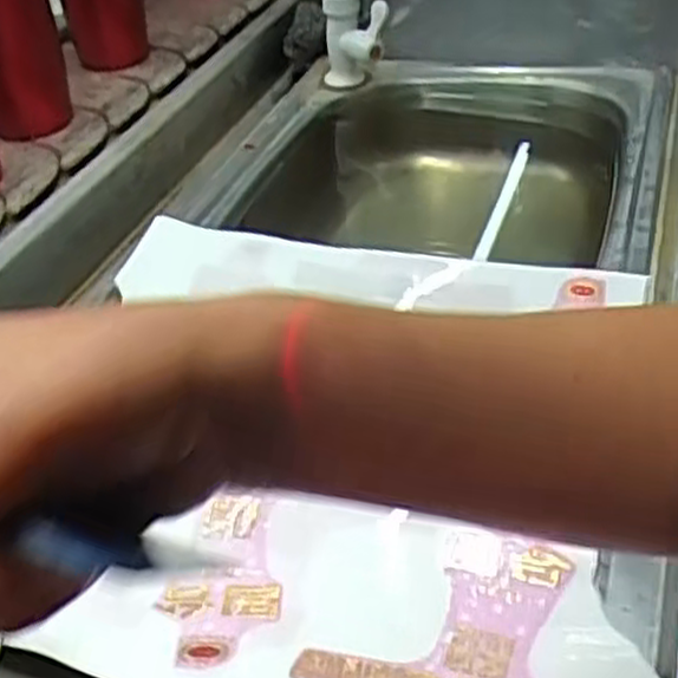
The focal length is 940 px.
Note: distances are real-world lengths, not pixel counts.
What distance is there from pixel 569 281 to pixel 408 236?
1.451 feet

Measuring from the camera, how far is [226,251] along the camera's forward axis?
2.042 feet

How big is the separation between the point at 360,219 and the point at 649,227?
1.259ft

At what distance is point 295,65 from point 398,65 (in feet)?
0.436

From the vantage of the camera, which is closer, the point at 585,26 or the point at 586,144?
the point at 586,144

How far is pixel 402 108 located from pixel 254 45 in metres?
0.164

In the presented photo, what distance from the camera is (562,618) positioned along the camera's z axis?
1.312ft

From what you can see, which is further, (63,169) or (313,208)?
(313,208)

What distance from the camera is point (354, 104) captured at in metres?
0.924

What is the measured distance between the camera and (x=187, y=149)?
868 millimetres

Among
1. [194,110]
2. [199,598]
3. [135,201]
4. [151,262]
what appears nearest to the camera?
[199,598]

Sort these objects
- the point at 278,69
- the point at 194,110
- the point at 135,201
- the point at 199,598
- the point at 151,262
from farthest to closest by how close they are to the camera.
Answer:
1. the point at 278,69
2. the point at 194,110
3. the point at 135,201
4. the point at 151,262
5. the point at 199,598

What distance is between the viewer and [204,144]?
90.7 cm

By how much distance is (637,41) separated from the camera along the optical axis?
44.97 inches

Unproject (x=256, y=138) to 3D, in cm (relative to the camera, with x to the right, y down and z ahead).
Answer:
(-7.5, -18.3, 84.7)

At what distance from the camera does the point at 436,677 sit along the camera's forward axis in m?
0.380

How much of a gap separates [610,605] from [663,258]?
0.283 metres

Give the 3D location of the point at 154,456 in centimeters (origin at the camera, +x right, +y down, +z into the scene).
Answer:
(-4.4, 2.8, 22.4)

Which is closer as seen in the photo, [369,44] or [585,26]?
[369,44]

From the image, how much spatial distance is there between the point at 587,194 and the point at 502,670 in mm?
592

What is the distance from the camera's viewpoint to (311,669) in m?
0.386

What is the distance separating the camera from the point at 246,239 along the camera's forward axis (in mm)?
623

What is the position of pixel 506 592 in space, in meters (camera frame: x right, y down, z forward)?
(0.073, 0.111, 0.418)
